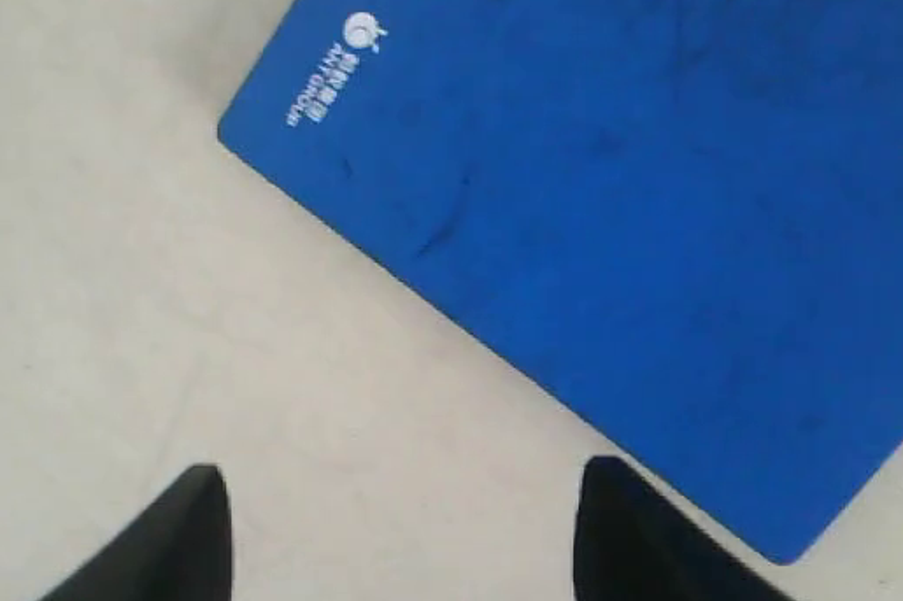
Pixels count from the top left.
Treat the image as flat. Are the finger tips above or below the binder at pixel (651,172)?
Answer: The finger tips appear below the binder at pixel (651,172) in the image.
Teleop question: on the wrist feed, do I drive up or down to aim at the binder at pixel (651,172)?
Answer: In the picture, up.
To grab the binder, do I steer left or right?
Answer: It's right for the binder.
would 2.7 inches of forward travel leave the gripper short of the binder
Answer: yep
